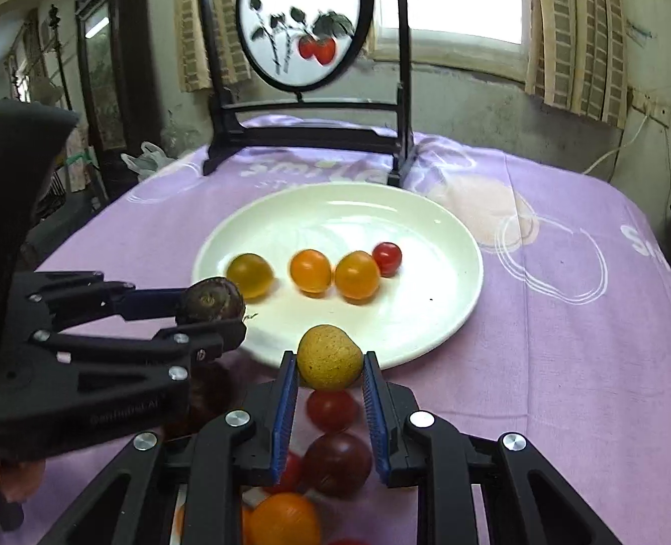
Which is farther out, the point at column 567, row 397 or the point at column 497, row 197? point at column 497, row 197
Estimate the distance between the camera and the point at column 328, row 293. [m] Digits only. 0.265
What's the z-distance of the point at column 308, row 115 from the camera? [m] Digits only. 1.103
